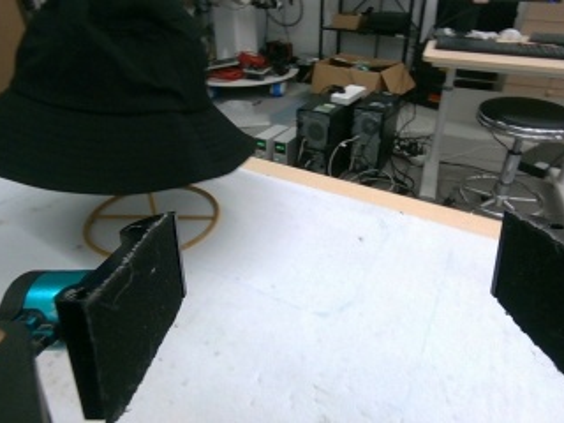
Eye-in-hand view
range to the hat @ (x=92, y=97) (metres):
0.31
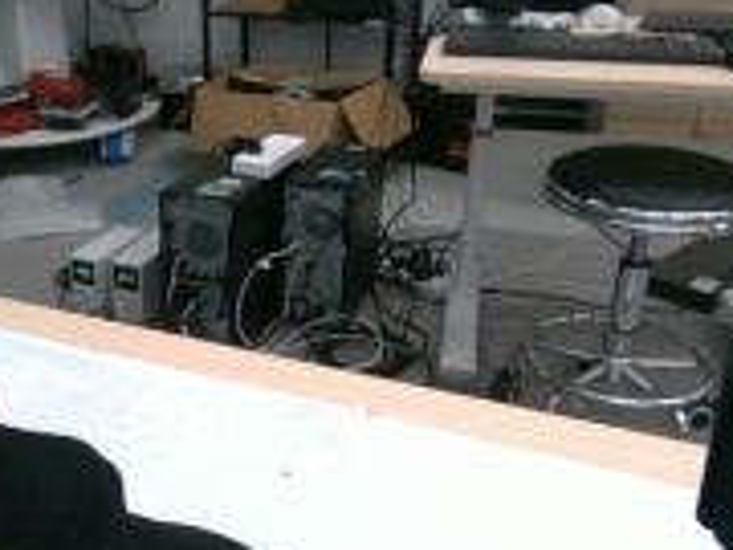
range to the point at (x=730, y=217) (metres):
1.45
